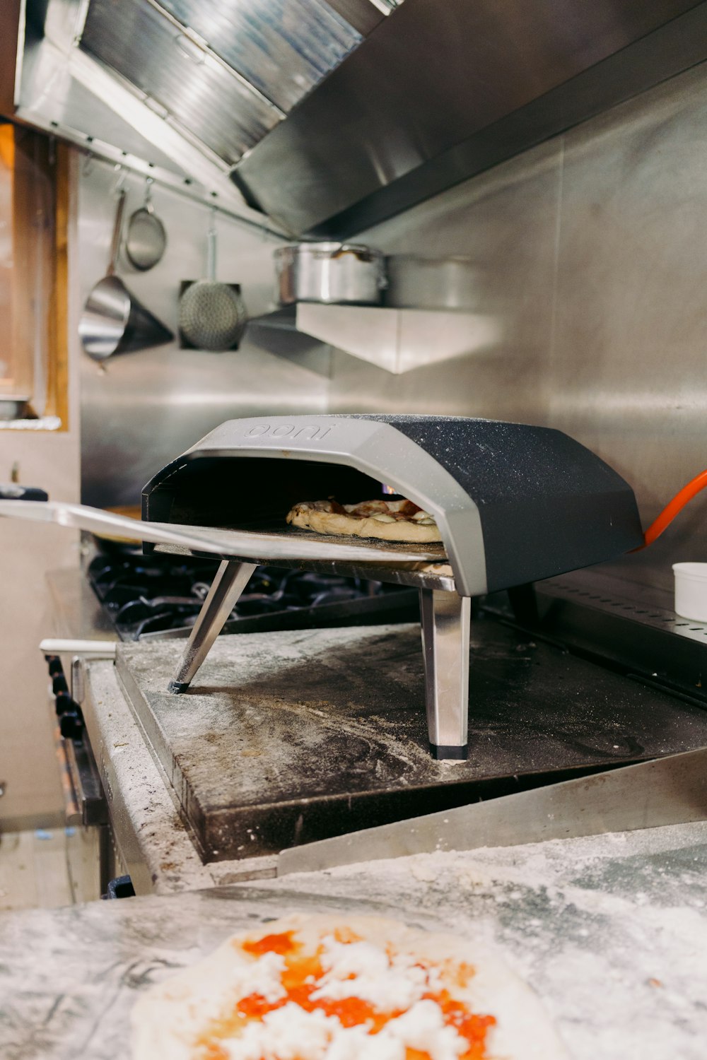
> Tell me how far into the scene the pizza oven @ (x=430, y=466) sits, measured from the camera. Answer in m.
I'd estimate 1.639m.
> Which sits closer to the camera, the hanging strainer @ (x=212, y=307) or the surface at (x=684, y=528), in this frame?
Going with the surface at (x=684, y=528).
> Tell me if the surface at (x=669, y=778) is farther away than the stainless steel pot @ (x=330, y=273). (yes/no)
No.
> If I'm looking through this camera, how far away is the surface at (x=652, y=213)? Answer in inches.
The surface at (x=652, y=213) sits about 83.6in away.
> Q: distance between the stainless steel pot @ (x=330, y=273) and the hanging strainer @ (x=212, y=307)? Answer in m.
The distance is about 0.538m.
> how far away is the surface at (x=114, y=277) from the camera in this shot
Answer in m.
Depth: 3.303m.
